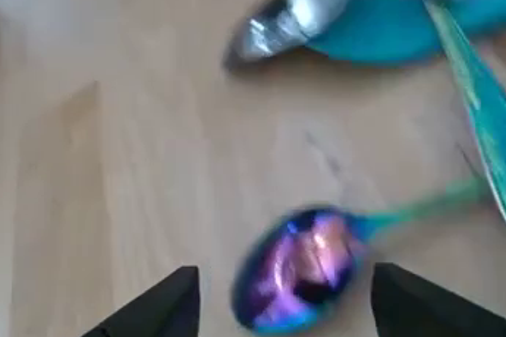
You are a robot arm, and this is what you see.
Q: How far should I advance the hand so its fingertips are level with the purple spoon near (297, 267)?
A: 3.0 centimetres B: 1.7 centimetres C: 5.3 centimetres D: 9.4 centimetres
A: B
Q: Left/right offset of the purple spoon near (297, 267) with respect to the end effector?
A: right 0.6 centimetres
